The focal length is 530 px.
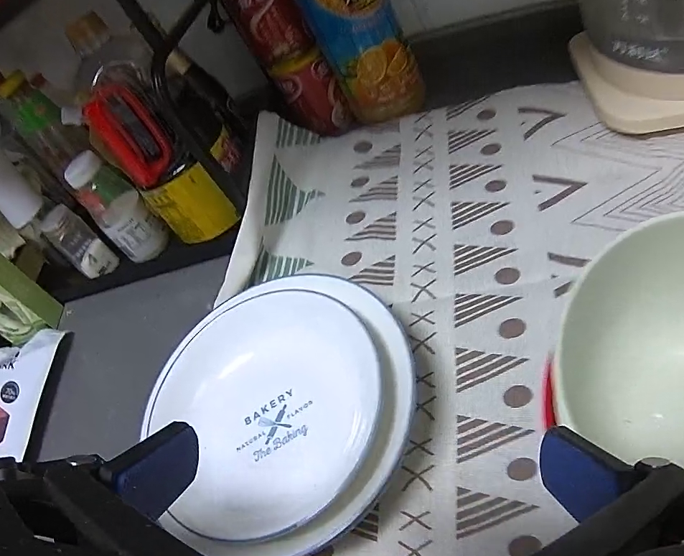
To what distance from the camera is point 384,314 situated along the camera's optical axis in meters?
0.328

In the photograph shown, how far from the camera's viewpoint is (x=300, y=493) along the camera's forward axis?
1.015 ft

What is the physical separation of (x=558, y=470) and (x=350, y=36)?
0.427m

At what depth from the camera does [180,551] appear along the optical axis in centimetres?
6.2

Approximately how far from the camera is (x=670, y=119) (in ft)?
1.155

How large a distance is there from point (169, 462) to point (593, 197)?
0.355 metres

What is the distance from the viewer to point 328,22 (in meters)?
0.439

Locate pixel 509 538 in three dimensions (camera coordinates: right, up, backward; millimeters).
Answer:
(90, -140, -254)

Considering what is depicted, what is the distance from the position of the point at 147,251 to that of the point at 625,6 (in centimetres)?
49.8

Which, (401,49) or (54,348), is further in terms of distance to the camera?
(54,348)

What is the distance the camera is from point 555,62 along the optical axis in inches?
18.56

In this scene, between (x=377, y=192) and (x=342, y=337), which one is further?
(x=377, y=192)

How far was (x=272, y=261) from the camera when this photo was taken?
47.2cm

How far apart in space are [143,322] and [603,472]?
0.484 meters

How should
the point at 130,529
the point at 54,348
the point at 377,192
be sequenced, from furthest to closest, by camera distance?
the point at 54,348 → the point at 377,192 → the point at 130,529

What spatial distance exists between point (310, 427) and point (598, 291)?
0.205 m

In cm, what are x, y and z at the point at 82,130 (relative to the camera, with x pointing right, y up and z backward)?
(-26.8, 15.4, -49.3)

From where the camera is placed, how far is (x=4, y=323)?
560 millimetres

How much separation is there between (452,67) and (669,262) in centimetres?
37.1

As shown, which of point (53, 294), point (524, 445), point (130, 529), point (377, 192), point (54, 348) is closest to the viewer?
point (130, 529)

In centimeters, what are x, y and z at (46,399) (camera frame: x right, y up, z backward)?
(-32.3, -12.7, -50.8)

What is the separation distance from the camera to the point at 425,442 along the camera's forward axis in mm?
310

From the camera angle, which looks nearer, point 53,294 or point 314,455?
point 314,455
